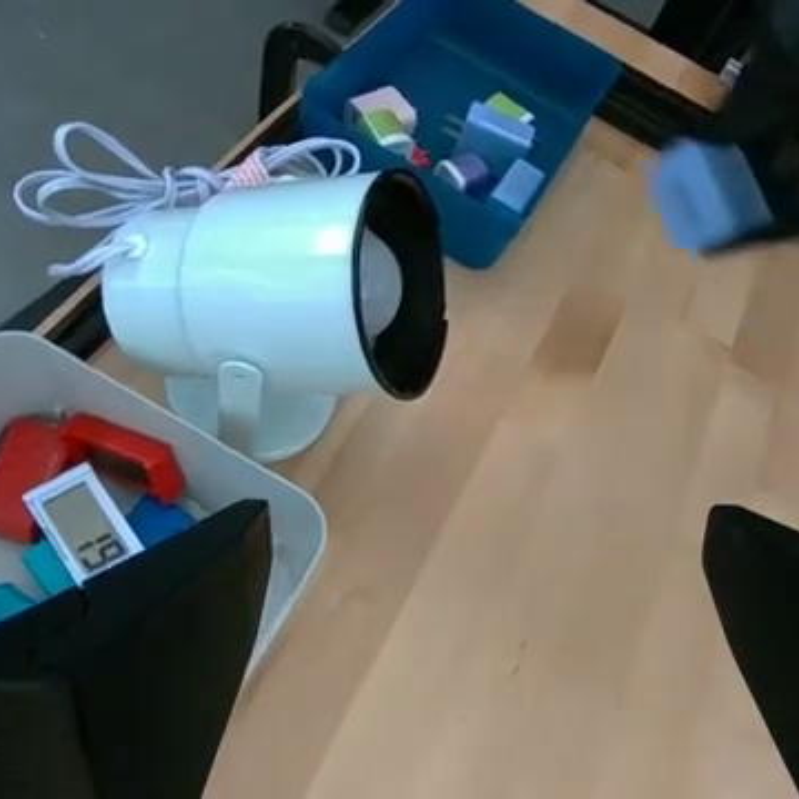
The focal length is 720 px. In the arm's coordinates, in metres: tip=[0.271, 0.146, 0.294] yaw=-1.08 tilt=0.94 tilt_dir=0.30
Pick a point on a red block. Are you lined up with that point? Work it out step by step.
Red block: pixel (29, 462)
Going straight down, the gripper lands at: (288, 761)
Gap right in the image ≈ -0.152 m
Gap up in the image ≈ 0.134 m
Image right, in the arm's axes = (cos(yaw), sin(yaw)) = (cos(-1.08), sin(-1.08)) = (0.471, -0.882)
Image up, in the arm's axes = (-sin(yaw), cos(yaw)) = (0.882, 0.471)
Move = gap right * image right + gap up * image up = -0.152 * (0.471, -0.882) + 0.134 * (0.882, 0.471) = (0.047, 0.197) m
Target = tip + move = (0.271, 0.146) + (0.047, 0.197) = (0.318, 0.343) m
Distance to move = sqrt(0.047^2 + 0.197^2) = 0.203 m
Lined up (within 0.02 m)? 0.203 >= 0.02, so no
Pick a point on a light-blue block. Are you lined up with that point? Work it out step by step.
Light-blue block: pixel (702, 178)
Going straight down, the gripper lands at: (288, 761)
Gap right in the image ≈ 0.158 m
Gap up in the image ≈ 0.242 m
Image right, in the arm's axes = (cos(yaw), sin(yaw)) = (cos(-1.08), sin(-1.08)) = (0.471, -0.882)
Image up, in the arm's axes = (-sin(yaw), cos(yaw)) = (0.882, 0.471)
Move = gap right * image right + gap up * image up = 0.158 * (0.471, -0.882) + 0.242 * (0.882, 0.471) = (0.288, -0.025) m
Target = tip + move = (0.271, 0.146) + (0.288, -0.025) = (0.559, 0.121) m
Distance to move = sqrt(0.288^2 + (-0.025)^2) = 0.289 m
Lined up (within 0.02 m)? 0.289 >= 0.02, so no
